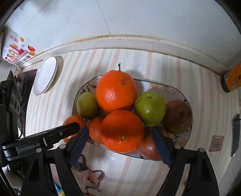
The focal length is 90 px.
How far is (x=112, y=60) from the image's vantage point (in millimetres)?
246

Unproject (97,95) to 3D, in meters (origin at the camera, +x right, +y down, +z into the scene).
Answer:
(-0.039, -0.012, 0.160)

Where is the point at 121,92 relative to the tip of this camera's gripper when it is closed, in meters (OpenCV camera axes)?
(0.001, -0.052, 0.013)

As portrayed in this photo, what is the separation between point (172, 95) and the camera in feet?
0.587

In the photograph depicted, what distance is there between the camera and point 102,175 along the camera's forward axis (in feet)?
0.624

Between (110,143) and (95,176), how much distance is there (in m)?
0.178

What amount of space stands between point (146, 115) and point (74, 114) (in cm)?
16.8

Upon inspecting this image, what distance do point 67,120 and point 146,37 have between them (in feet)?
0.881

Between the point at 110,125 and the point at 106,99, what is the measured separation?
4.6 centimetres

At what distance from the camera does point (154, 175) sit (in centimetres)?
16.7

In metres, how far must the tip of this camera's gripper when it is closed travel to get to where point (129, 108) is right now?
0.043

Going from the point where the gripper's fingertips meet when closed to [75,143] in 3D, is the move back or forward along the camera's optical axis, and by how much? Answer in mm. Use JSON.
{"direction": "back", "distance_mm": 56}

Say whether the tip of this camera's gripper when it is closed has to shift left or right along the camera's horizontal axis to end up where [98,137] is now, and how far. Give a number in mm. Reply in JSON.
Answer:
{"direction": "left", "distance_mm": 40}

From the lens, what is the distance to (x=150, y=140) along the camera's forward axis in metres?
0.127

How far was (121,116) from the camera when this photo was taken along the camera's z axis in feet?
0.399

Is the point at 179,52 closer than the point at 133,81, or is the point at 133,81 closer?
the point at 133,81

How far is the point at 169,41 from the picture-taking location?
179 mm

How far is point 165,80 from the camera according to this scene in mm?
207

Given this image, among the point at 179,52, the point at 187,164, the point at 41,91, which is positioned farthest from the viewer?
the point at 41,91

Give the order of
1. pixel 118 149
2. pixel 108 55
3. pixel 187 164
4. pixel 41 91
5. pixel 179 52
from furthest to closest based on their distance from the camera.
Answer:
1. pixel 41 91
2. pixel 108 55
3. pixel 179 52
4. pixel 187 164
5. pixel 118 149

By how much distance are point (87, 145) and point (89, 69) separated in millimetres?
216

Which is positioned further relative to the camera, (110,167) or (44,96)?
(44,96)

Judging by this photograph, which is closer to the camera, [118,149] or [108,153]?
[118,149]

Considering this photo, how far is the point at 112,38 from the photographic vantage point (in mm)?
215

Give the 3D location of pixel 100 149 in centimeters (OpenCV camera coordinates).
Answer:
(-4.7, 11.6, 20.6)

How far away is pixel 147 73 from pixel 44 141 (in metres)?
0.245

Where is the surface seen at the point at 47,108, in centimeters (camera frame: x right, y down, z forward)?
(-26.9, 2.3, 26.9)
